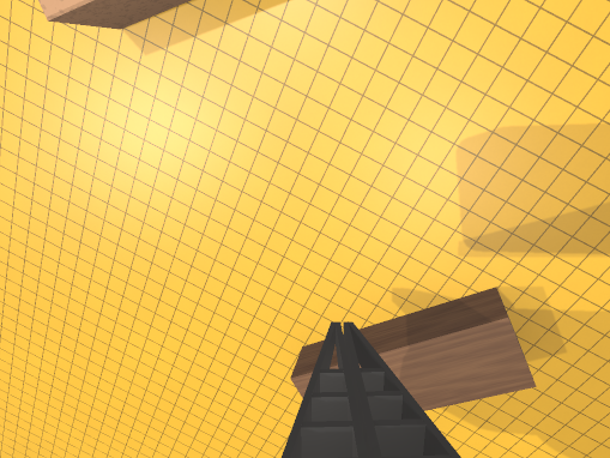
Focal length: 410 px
Q1. how far the spot at pixel (496, 325) from the block seen at (444, 351)
Round it.
A1. approximately 1 in

Q2. Any idea how far the spot at pixel (276, 146) is from the spot at pixel (458, 299)? Round it.
A2. approximately 4 in

Q3. What depth does the camera see the spot at pixel (281, 197) at? Round it.
A3. approximately 7 in

